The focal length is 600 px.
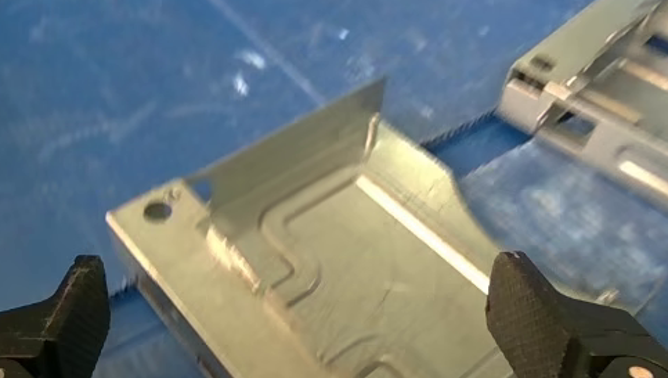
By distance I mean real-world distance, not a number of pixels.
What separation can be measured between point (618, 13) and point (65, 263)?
0.758 feet

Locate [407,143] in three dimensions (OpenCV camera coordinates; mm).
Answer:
(25, -16, 223)

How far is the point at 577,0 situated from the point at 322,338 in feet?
0.764

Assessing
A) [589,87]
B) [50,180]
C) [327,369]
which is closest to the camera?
[327,369]

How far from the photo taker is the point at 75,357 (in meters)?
0.119

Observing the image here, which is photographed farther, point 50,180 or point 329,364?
point 50,180

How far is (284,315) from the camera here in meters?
0.144

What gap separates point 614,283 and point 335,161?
96mm

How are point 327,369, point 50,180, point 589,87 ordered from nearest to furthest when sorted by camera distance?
1. point 327,369
2. point 50,180
3. point 589,87

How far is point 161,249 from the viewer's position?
0.152 metres

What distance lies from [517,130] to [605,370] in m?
0.146

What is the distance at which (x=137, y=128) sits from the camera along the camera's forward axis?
0.717ft

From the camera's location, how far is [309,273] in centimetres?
18.0

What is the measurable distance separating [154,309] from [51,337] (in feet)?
0.195

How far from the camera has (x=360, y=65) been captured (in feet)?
0.852

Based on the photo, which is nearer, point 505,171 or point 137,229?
point 137,229

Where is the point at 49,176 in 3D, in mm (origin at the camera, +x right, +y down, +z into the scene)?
(-98, -5, 198)

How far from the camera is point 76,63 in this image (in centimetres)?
24.2

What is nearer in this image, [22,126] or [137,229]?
[137,229]

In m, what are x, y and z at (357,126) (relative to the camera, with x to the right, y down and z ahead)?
(0.008, -0.022, 0.218)

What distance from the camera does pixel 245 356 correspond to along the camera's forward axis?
0.135 m

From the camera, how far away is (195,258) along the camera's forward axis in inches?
6.00

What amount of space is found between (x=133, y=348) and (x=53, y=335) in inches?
2.06
